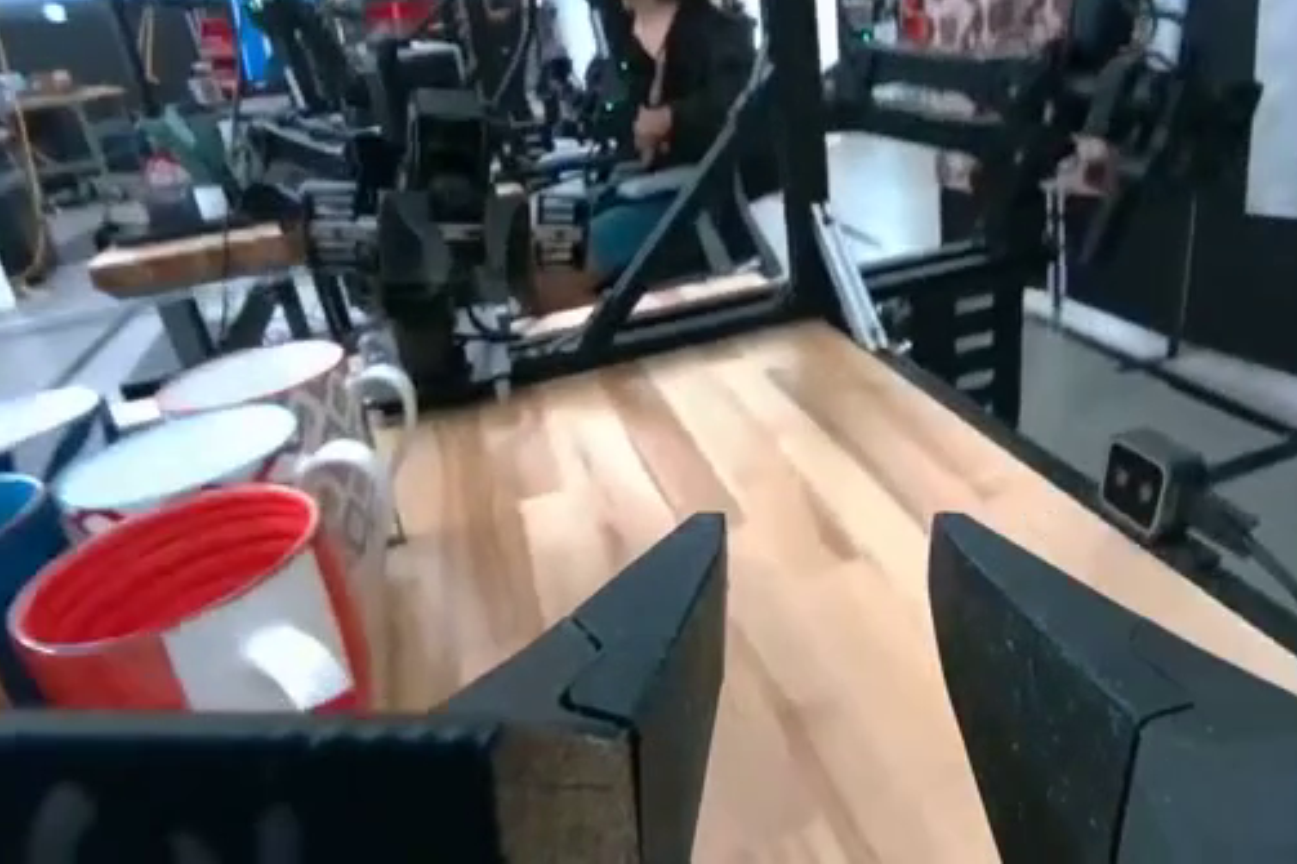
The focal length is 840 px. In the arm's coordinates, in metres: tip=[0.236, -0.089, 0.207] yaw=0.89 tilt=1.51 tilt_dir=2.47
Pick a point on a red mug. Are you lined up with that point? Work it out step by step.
Red mug: at (194, 617)
Spot straight below the gripper: below the picture
Error right in the picture ~ -0.180 m
Error up in the picture ~ 0.096 m
Picture right, in the arm's axes = (cos(yaw), sin(yaw)) = (cos(0.89), sin(0.89)) = (0.629, 0.777)
Picture up, in the arm's axes = (-sin(yaw), cos(yaw)) = (-0.777, 0.629)
Move = error right * picture right + error up * picture up = -0.180 * (0.629, 0.777) + 0.096 * (-0.777, 0.629) = (-0.188, -0.079) m
Goal = tip + move = (0.236, -0.089) + (-0.188, -0.079) = (0.048, -0.168) m
Length of the move = sqrt((-0.188)**2 + (-0.079)**2) = 0.204 m
Lined up (within 0.02 m)? 0.204 >= 0.02, so no
